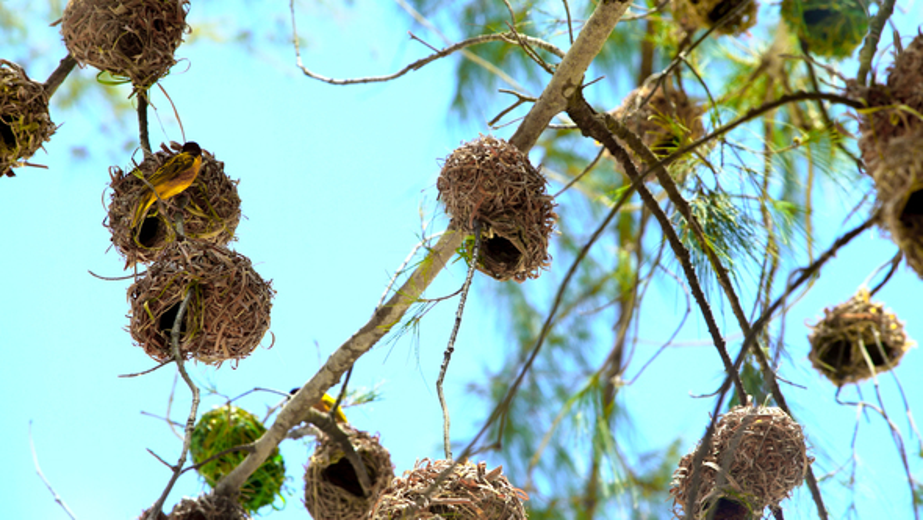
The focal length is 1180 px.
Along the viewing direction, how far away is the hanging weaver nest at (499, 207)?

4.6 feet

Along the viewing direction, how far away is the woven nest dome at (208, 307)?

4.7 feet

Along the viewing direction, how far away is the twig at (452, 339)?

4.2 feet

